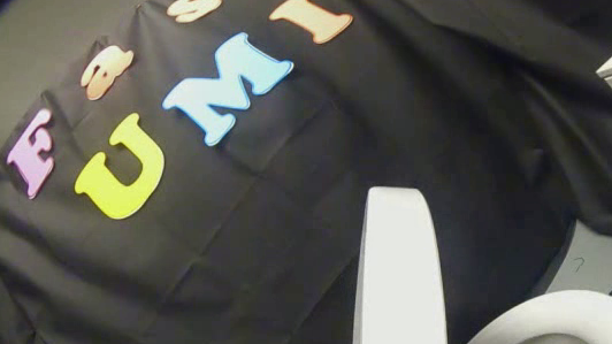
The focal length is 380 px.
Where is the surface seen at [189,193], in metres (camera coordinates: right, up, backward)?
(-0.336, -0.048, -1.047)

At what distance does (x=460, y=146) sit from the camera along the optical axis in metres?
0.999

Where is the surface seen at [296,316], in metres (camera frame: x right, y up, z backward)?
(-0.043, -0.413, -0.910)

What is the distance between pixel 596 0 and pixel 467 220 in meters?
0.745

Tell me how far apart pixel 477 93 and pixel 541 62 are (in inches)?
9.58

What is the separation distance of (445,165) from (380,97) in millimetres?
296

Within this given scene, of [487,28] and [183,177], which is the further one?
[183,177]

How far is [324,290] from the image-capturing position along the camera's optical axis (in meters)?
0.922

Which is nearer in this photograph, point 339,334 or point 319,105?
point 339,334

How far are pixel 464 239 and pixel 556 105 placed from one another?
49.3 centimetres

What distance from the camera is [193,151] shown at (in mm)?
1085

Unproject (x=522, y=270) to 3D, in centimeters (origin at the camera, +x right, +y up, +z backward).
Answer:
(60.0, -30.6, -88.9)

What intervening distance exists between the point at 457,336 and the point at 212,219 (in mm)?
766

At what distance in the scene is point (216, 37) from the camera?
3.975 feet

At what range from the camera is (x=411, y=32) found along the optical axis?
1068mm

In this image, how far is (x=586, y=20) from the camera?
629 mm

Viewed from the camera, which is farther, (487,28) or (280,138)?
(280,138)

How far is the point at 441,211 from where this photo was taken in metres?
0.952

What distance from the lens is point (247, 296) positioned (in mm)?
941

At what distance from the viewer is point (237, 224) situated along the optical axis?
3.281ft

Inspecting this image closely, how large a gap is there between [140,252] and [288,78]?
2.267 feet
